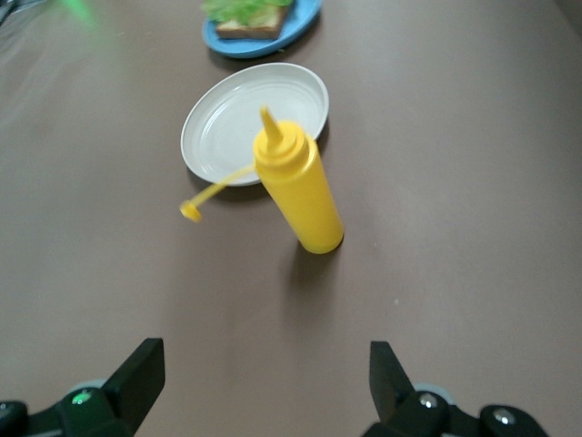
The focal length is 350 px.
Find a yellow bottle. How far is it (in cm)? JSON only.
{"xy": [287, 161], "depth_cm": 23.1}
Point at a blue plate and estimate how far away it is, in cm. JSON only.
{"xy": [219, 45], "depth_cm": 56.5}
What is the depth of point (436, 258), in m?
0.322
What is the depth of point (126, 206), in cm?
46.7
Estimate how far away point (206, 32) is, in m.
0.574
